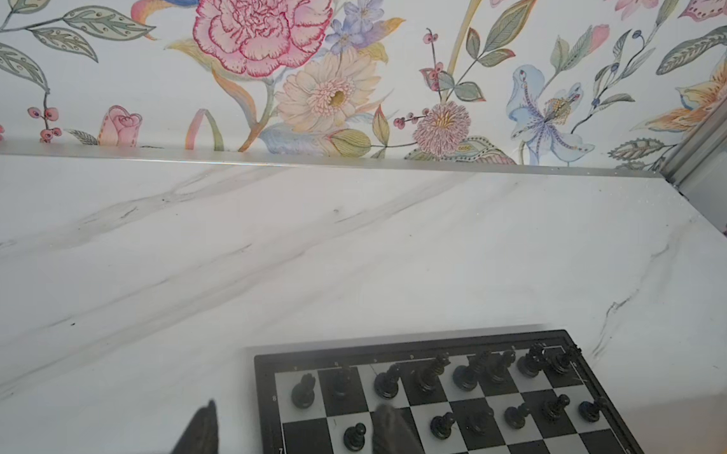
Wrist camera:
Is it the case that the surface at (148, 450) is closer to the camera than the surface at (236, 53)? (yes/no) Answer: yes
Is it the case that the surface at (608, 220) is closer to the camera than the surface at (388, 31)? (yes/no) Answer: no
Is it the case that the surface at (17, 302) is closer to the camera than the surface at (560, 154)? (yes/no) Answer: yes
